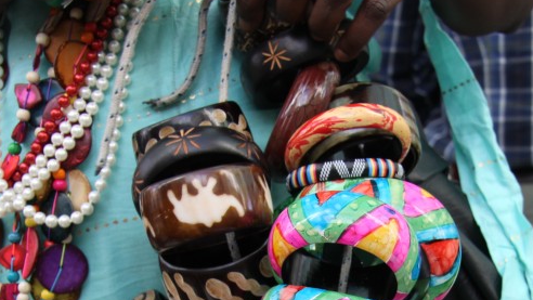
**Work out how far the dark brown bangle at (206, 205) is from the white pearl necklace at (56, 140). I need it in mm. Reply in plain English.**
~153 mm

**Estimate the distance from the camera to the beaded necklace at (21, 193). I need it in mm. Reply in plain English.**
Around 807 mm.

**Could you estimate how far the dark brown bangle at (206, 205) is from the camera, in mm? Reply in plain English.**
Somewhere near 711 mm.

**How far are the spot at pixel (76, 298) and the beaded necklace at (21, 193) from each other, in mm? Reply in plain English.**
Estimated: 78 mm.

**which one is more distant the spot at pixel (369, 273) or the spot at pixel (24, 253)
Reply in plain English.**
The spot at pixel (24, 253) is further.

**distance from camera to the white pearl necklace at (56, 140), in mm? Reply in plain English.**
Maybe 810 mm.

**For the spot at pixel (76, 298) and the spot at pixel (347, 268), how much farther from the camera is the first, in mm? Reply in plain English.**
132 mm behind.

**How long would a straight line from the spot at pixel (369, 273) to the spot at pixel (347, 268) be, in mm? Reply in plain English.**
About 16 mm apart.

